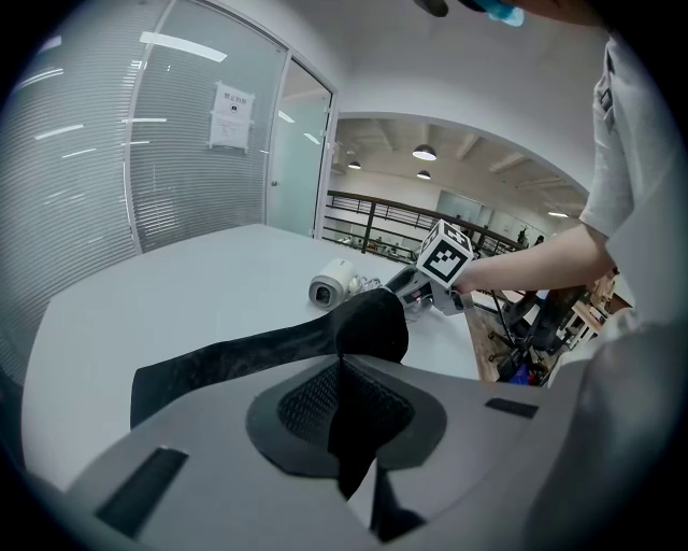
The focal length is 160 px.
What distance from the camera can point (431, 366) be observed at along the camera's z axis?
0.210 metres

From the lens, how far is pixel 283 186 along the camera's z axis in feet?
5.624

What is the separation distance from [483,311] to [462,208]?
444.7 centimetres

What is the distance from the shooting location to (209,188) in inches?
31.56

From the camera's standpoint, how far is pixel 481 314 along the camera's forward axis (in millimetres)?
1396

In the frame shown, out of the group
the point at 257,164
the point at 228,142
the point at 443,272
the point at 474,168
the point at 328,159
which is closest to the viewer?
the point at 443,272

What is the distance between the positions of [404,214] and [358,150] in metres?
3.385

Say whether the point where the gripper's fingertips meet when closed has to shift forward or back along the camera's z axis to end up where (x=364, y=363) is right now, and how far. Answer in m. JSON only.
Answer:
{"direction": "back", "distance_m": 0.020}

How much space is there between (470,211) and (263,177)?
5.793 metres

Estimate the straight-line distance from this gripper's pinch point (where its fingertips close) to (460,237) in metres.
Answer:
0.230

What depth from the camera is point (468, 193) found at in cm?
394.1

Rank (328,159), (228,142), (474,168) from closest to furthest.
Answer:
(228,142), (328,159), (474,168)

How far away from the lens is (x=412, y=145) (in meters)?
3.680

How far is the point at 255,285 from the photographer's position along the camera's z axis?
1.103 feet

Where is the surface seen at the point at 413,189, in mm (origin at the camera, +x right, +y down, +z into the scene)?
(2171, -2646, 4418)

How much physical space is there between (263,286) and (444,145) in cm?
543.4

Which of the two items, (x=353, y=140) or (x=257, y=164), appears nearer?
(x=257, y=164)

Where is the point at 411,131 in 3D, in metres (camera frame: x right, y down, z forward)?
(1.767, -3.719, 3.186)

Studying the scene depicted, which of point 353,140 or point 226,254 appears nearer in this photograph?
point 226,254

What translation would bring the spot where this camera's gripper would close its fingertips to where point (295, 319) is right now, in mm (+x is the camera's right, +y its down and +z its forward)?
(-91, 22, 164)

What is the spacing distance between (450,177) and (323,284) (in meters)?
5.681

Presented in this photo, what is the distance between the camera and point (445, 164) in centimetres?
372.5

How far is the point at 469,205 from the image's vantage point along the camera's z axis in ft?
13.587

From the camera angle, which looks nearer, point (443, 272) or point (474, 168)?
point (443, 272)

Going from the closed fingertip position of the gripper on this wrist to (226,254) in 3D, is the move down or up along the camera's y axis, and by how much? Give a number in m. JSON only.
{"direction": "up", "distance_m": 0.121}

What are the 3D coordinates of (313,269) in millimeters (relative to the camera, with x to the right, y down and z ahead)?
(-79, -18, 438)

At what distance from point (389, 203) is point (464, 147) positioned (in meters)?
3.779
